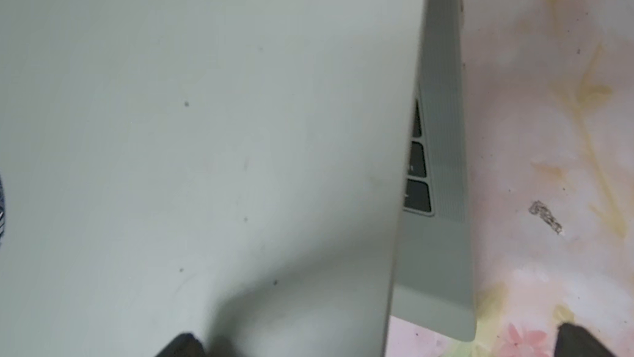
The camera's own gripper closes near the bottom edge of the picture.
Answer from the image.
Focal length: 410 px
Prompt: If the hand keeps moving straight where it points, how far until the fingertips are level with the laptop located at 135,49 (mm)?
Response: Looks like 53mm.

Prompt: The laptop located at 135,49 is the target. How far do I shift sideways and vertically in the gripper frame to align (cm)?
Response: To line the gripper up with the laptop located at 135,49 in its own frame, it should move 7.2cm to the left and 5.1cm up.

